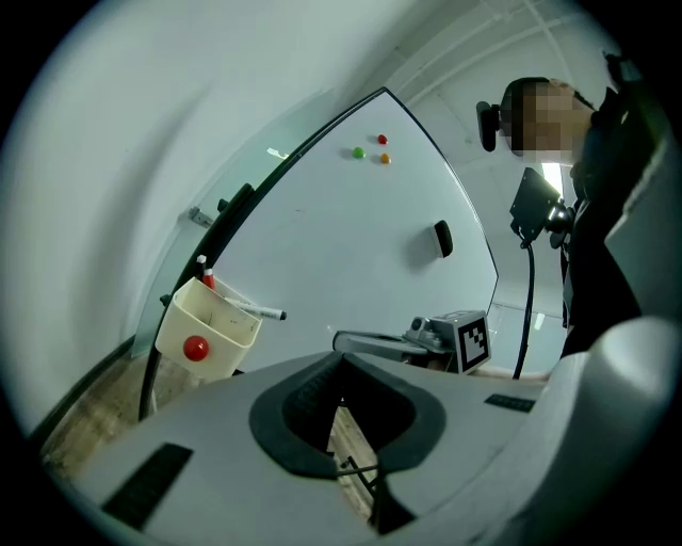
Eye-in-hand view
Is the holder located at x=210, y=328 nearer the camera than the whiteboard located at x=352, y=245 is? (Y/N) -> Y.
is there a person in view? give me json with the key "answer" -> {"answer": "yes"}
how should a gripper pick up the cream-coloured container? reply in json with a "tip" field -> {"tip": "grip it gently by the sides and keep it upright so nothing inside spills out"}
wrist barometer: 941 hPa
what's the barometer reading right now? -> 941 hPa
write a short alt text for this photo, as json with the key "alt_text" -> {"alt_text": "fisheye view from a gripper facing a whiteboard, with a cream pen holder on its edge and a person standing to the right"}
